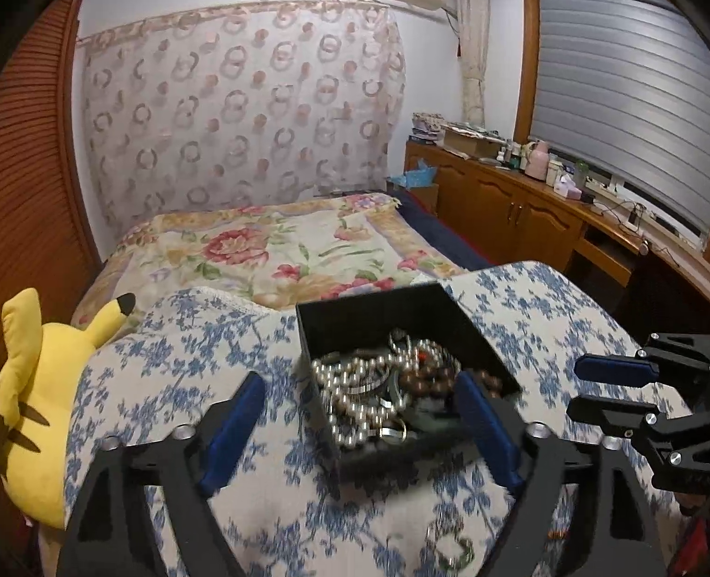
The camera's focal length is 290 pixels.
Question: Which is the more distant of the surface at x=315, y=493 and the surface at x=170, y=135?
Answer: surface at x=170, y=135

Question: Which is the more distant of the surface at x=547, y=111 and the surface at x=388, y=95?
Answer: surface at x=388, y=95

Question: Which is the more distant of the surface at x=206, y=289 and the surface at x=258, y=145?
Answer: surface at x=258, y=145

Question: Range to the surface at x=401, y=315? (in m) Digits only.
Answer: 0.26

